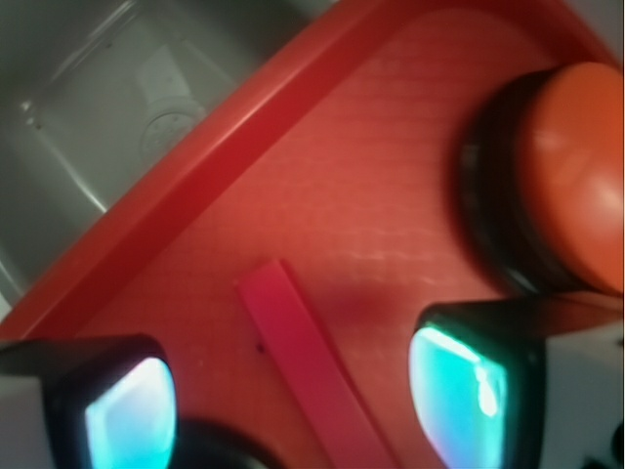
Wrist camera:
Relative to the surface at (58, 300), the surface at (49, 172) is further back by 81 mm.
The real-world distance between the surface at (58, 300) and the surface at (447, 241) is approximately 126 mm.
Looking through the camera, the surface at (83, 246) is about 95 mm away.
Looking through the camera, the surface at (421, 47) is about 115 mm away.
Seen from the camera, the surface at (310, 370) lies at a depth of 80 mm.
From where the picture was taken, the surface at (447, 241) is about 108 mm away.
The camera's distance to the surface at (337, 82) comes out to 113 mm.
